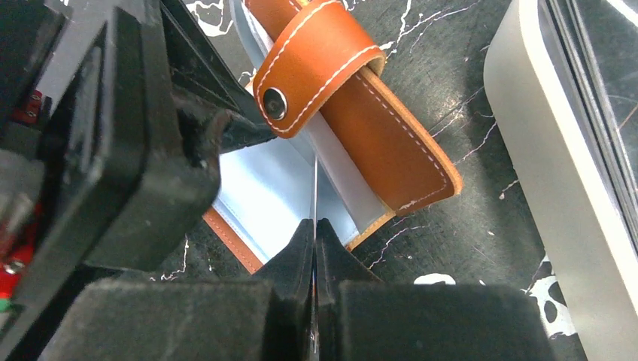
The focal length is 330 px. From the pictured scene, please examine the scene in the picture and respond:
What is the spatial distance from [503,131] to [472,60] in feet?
0.116

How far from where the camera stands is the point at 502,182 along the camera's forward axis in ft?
0.478

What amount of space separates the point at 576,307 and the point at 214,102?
6.22 inches

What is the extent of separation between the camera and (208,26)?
0.608 ft

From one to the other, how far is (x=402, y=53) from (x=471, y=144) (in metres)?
0.053

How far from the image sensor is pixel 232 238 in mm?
190

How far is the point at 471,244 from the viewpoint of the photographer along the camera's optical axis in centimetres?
15.3

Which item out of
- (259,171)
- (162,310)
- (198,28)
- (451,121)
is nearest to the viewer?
(162,310)

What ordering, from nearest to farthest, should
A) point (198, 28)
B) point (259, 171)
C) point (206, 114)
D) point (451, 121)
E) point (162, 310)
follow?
point (162, 310) < point (206, 114) < point (198, 28) < point (451, 121) < point (259, 171)

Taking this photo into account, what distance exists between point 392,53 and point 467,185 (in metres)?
0.072

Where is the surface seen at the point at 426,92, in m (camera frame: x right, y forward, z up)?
(0.050, 0.152, 0.042)

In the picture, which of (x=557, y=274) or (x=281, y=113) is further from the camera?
(x=557, y=274)

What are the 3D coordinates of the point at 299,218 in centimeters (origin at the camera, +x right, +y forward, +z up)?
(-1.1, 17.7, -1.9)

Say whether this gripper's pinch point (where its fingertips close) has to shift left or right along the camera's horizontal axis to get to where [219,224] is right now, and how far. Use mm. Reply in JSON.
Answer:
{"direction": "left", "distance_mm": 57}

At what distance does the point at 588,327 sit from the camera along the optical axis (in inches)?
4.79

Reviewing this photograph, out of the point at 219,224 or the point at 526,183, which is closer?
the point at 526,183

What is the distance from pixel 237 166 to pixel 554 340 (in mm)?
179

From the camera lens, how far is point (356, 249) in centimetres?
17.3

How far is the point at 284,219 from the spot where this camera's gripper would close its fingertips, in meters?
0.036

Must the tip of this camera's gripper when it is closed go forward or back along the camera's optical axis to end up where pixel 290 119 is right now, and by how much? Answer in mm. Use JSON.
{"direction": "back", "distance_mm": 47}

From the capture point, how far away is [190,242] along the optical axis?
20.9cm

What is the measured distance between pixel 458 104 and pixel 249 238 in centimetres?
13.0

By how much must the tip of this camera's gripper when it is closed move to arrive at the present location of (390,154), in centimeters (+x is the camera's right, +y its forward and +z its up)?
(2.7, -3.6, 2.9)

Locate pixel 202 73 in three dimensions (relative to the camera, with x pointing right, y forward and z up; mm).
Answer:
(-40, 110, 37)

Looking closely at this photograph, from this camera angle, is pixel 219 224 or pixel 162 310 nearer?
pixel 162 310

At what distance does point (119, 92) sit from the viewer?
6.2 cm

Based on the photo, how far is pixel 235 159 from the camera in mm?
188
